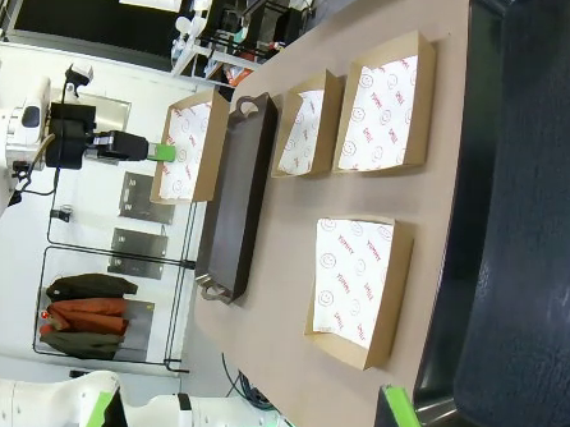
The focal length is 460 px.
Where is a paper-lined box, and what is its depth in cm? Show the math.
Location: (197, 118)
Edges: (180, 202), (202, 92)
Size in the image = √((202 − 180)² + (202 − 92)²) = 112 px
Actual size ≈ 15.0 cm
Distance = focal length × actual size / size in the image = 460 × 15.0 / 112 = 61.6 cm
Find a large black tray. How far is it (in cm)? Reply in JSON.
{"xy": [536, 362], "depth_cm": 26.8}
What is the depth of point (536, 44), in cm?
28.1
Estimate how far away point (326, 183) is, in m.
0.60
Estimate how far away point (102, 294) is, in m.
4.06
